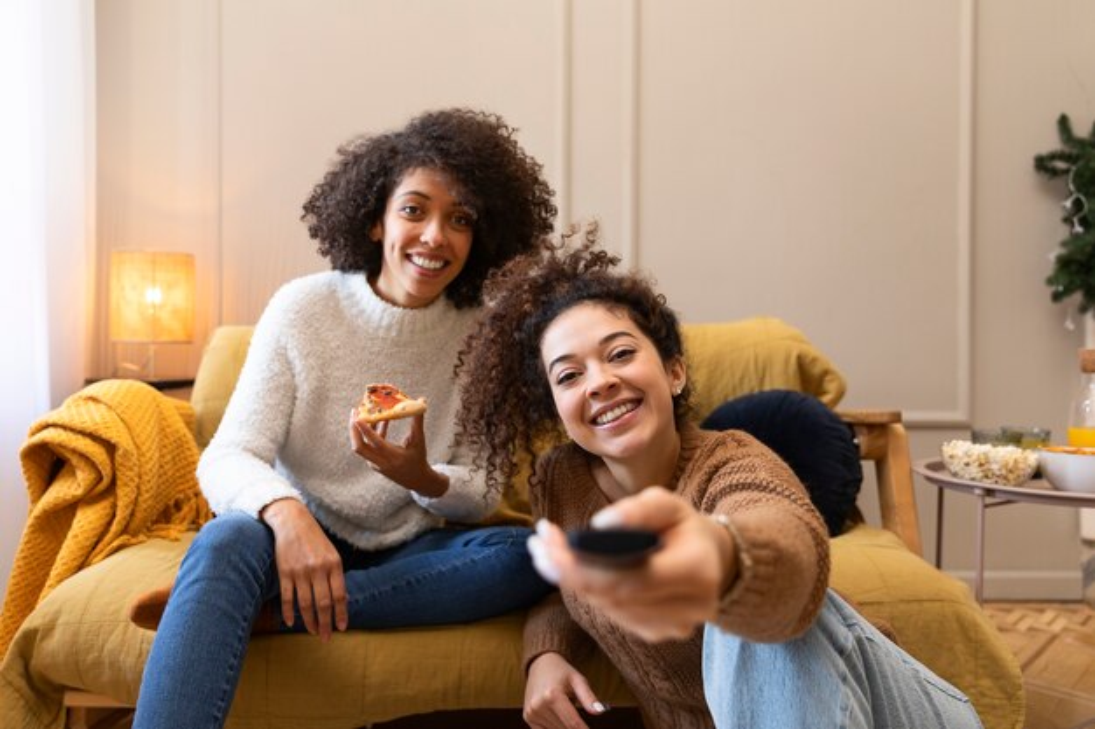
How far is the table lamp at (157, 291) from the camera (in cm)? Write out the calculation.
Edge pixels: (152, 251), (152, 343)
Physical span: about 24.5 cm
Apparent span = 343 - 251 = 92 px
Focal length: about 920 px
Depth = focal length * physical span / apparent span = 920 * 24.5 / 92 = 245.0 cm
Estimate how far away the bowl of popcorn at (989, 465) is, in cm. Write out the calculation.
Edge pixels: (940, 457), (1038, 468)
Physical span: about 17.8 cm
Apparent span = sqrt((1038 - 940)^2 + (468 - 457)^2) = 99 px
Depth = focal length * physical span / apparent span = 920 * 17.8 / 99 = 165.4 cm
